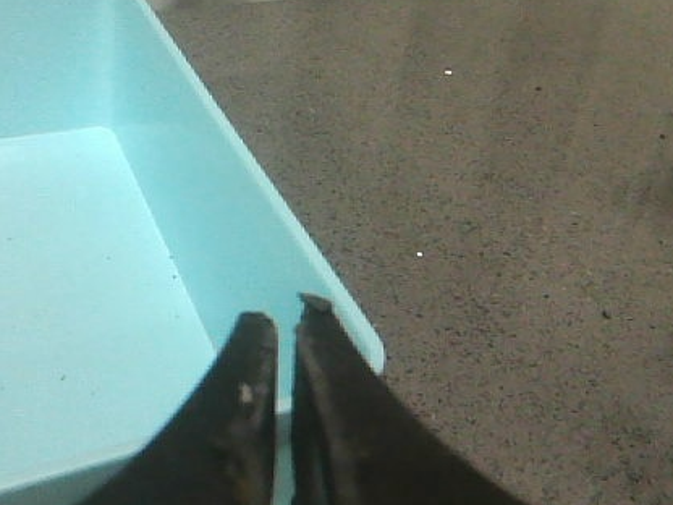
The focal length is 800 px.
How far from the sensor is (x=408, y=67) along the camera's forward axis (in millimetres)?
586

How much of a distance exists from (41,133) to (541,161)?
302 mm

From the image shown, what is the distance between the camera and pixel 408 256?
412mm

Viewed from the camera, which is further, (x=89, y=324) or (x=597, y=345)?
(x=597, y=345)

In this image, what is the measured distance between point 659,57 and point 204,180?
48.2 cm

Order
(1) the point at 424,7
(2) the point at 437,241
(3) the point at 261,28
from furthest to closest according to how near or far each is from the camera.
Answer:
(1) the point at 424,7, (3) the point at 261,28, (2) the point at 437,241

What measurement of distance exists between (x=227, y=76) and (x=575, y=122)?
24.0 cm

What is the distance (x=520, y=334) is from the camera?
0.380 metres

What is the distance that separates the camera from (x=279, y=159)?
466mm

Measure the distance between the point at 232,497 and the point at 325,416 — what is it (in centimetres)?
1.8

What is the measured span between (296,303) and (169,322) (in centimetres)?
11.1

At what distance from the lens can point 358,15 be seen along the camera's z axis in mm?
650

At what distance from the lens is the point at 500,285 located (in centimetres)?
40.5

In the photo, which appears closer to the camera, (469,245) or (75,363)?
(75,363)

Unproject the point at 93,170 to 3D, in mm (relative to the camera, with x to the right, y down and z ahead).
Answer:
(-130, -43, 418)

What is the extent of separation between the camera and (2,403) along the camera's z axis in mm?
302

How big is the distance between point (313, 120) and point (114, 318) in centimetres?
21.6

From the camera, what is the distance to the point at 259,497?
0.222 feet

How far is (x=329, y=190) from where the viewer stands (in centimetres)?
44.9

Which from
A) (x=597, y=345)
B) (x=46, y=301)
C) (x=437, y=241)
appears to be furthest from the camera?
(x=437, y=241)

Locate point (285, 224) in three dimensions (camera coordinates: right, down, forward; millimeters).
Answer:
(-16, -9, 250)

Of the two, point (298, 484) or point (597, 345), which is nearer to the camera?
point (298, 484)

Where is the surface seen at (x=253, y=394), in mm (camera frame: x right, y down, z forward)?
(-9, 15, 87)
